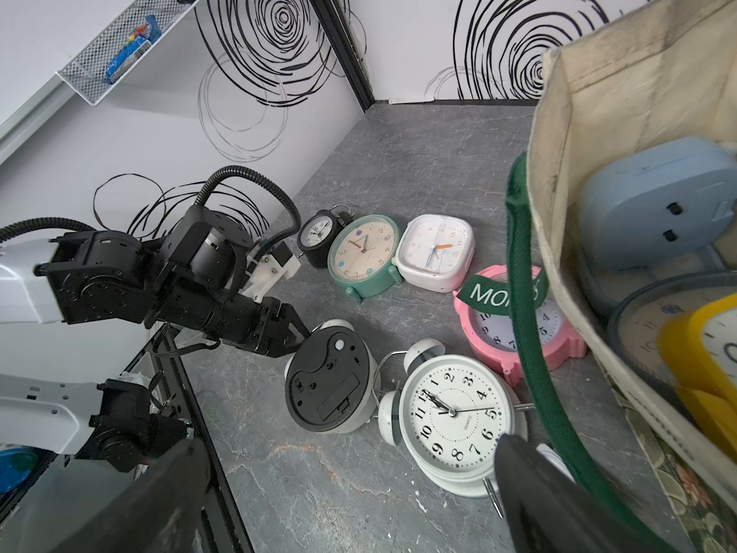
1. Which way and how far, on each of its three axes, should the hand travel to reach the cream canvas bag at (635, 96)? Roughly is fine. Say it as you would aloud.
Right by eighteen centimetres / up by ten centimetres / forward by seventeen centimetres.
2. What's the sideways correction so the jaws line up with the pink clock at (567, 344)? Roughly is fine. Say it as you would aloud.
Right by twenty centimetres.
3. The white twin-bell alarm clock at (328, 378), left or right of the fingertips, and how much? Roughly is fine. Say it as you would aloud.
Left by three centimetres.
4. fingertips to the white twin-bell alarm clock at (328, 378), forward component along the gripper's pointing direction only? Roughly is fine. Say it as you would aloud.
Twenty-one centimetres.
5. Would a 30 centimetres advance of the TCP along its approach vector fall short of the pink clock at (567, 344)?
Nope.
